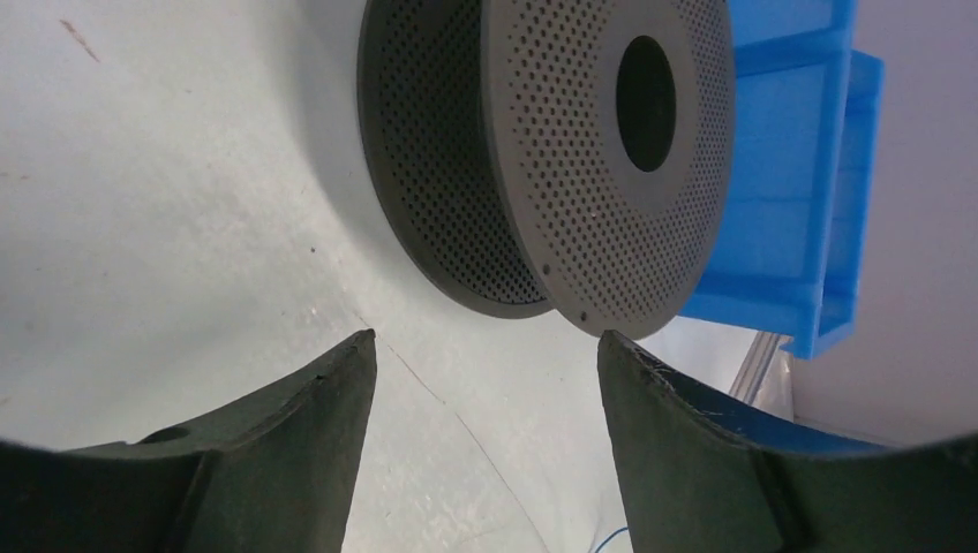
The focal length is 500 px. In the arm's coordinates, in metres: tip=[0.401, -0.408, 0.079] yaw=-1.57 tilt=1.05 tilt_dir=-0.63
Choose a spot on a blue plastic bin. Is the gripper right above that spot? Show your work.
Blue plastic bin: at (779, 285)
Spot straight below the gripper: (370, 316)
Offset right in the image ≈ 0.212 m
Offset up in the image ≈ 0.002 m
Image right, in the arm's axes = (cos(yaw), sin(yaw)) = (cos(-1.57), sin(-1.57)) = (0.001, -1.000)
Image up, in the arm's axes = (-sin(yaw), cos(yaw)) = (1.000, 0.001)
Move = offset right · image right + offset up · image up = 0.212 · (0.001, -1.000) + 0.002 · (1.000, 0.001) = (0.002, -0.212) m
Goal = tip + move = (0.401, -0.408) + (0.002, -0.212) = (0.403, -0.620) m
Length of the move = √(0.002² + (-0.212)²) = 0.212 m
Lined up (within 0.02 m)? 0.212 ≥ 0.02, so no
